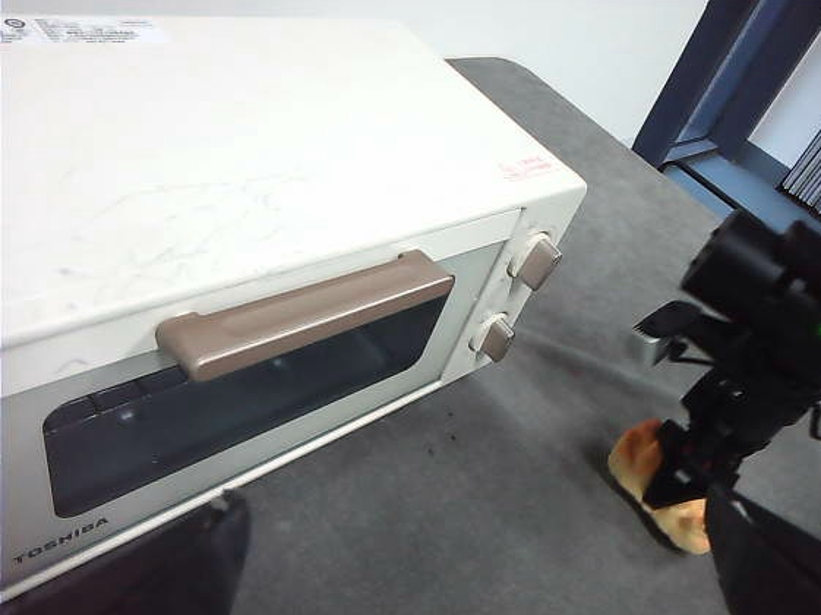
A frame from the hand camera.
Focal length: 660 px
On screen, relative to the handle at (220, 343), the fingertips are lower.
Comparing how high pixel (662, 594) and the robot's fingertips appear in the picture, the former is lower.
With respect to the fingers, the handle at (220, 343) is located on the left.
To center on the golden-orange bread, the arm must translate right.
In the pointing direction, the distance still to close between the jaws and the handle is 0.13 m.
